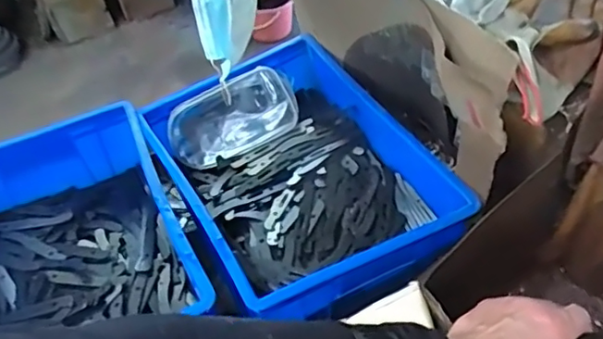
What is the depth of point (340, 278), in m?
0.741
